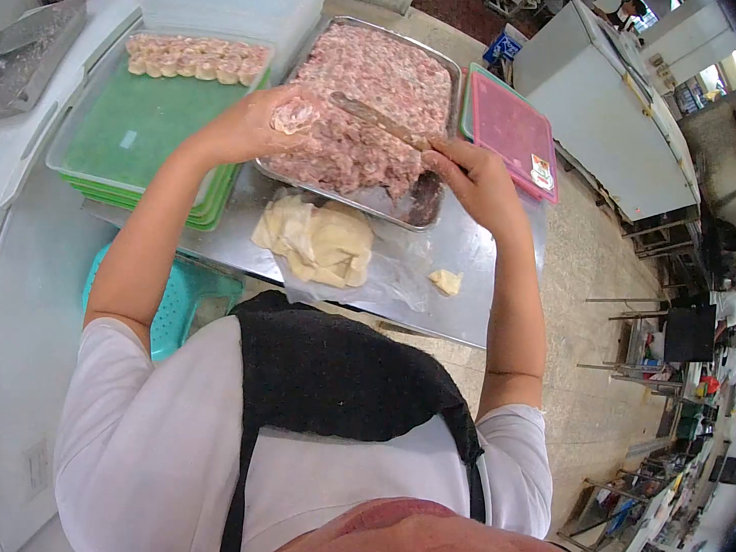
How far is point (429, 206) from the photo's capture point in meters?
0.545

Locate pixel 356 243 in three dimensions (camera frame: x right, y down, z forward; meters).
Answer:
(-0.019, -0.055, 0.519)

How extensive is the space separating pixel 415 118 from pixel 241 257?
412 mm

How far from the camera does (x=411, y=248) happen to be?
1.884 feet

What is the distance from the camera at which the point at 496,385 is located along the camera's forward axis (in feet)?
1.166

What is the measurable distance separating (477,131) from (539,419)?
0.596 meters

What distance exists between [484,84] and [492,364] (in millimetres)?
709

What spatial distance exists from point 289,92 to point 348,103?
0.194ft

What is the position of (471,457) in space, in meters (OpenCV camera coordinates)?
(0.092, 0.150, 0.219)

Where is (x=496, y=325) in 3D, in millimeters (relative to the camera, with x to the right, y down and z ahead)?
(160, 61, 361)

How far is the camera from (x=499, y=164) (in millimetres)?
280

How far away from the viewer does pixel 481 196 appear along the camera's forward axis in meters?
0.288

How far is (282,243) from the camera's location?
50.0 centimetres

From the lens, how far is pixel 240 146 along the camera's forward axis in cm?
25.2

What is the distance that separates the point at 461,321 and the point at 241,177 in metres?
0.498

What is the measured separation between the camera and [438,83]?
58.0 centimetres

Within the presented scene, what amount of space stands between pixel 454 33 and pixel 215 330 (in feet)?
9.092

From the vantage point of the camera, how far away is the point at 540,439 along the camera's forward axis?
25.4 cm
